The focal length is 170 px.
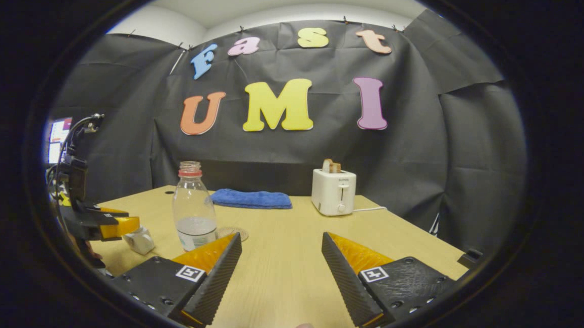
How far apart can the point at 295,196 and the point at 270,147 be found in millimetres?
299

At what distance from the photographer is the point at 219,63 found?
86.8 cm

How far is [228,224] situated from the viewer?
0.435 m

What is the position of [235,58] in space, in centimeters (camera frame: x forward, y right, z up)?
(84.3, -37.5, 82.7)

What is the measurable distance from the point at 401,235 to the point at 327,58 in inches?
39.42

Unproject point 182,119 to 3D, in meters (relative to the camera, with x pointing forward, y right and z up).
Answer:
(0.874, -0.729, 0.342)

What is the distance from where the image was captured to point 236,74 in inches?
32.92

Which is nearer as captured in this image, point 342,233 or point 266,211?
point 342,233

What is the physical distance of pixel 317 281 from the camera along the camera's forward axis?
0.206m

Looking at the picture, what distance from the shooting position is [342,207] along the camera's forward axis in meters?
0.505

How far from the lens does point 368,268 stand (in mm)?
75

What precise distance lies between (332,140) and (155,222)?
789 millimetres

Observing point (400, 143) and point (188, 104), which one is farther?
point (188, 104)

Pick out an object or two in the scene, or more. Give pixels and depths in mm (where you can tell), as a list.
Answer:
- coaster (244, 235): 383 mm
- bottle (193, 208): 177 mm
- teapot (139, 240)

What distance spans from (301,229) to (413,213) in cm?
62.3

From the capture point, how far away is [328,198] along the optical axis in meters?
0.515

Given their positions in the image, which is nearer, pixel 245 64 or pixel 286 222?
pixel 286 222

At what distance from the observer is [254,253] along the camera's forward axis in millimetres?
299
